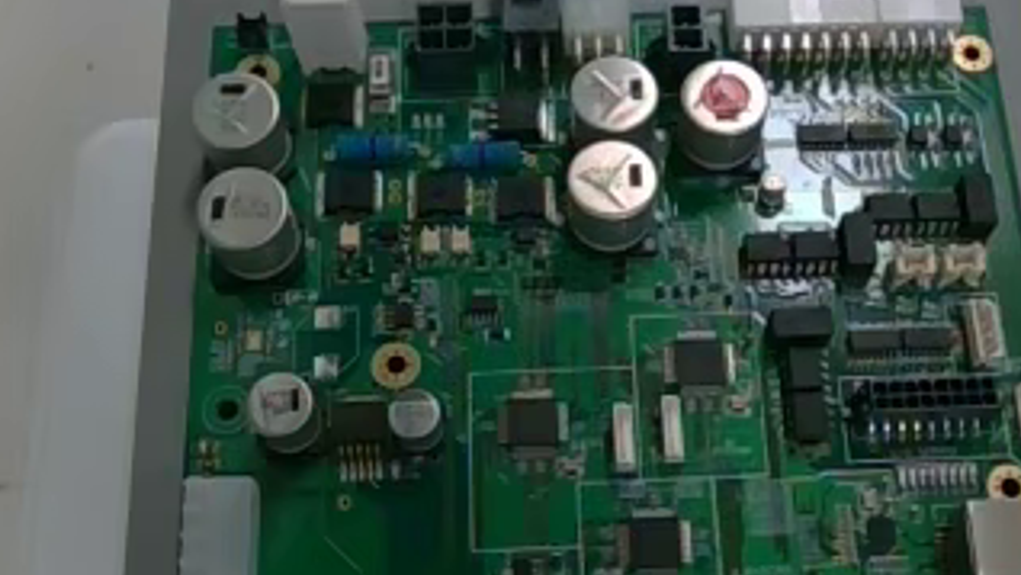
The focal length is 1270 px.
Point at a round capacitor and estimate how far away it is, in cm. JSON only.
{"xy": [608, 197], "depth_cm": 24.5}
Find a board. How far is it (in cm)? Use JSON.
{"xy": [553, 483], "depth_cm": 24.2}
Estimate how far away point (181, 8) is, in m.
0.27
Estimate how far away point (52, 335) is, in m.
0.28
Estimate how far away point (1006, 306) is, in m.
0.26
